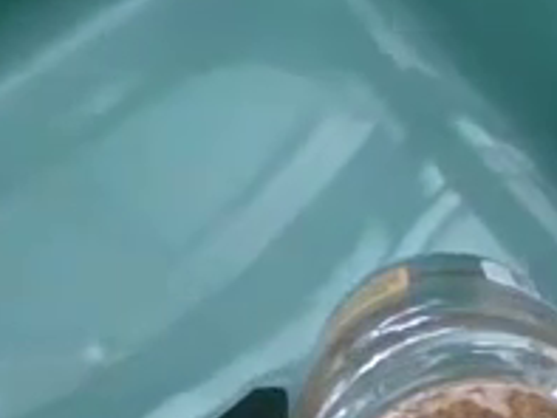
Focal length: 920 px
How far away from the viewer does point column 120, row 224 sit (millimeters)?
174

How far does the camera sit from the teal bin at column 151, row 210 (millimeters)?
175

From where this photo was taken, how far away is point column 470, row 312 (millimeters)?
99

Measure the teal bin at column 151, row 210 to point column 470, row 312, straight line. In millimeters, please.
88

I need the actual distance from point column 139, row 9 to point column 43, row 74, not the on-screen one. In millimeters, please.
23

